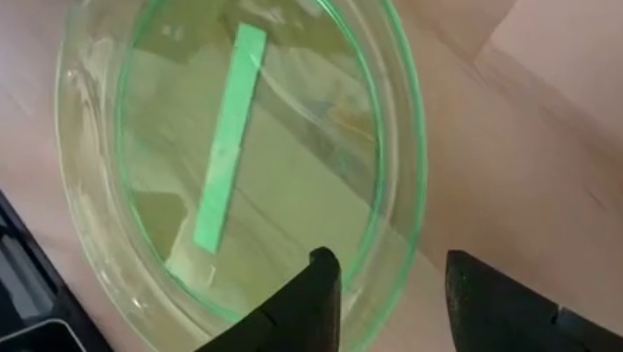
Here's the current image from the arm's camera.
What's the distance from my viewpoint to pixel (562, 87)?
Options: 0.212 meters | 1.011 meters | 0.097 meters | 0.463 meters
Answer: 0.097 meters
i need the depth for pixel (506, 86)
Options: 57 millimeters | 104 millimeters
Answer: 104 millimeters
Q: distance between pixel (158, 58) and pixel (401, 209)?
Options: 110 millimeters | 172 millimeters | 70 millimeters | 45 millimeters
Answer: 110 millimeters
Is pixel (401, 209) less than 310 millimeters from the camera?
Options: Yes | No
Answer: Yes
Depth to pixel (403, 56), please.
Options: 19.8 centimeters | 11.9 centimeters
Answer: 11.9 centimeters
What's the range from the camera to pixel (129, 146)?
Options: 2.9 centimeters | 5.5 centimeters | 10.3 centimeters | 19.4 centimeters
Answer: 19.4 centimeters
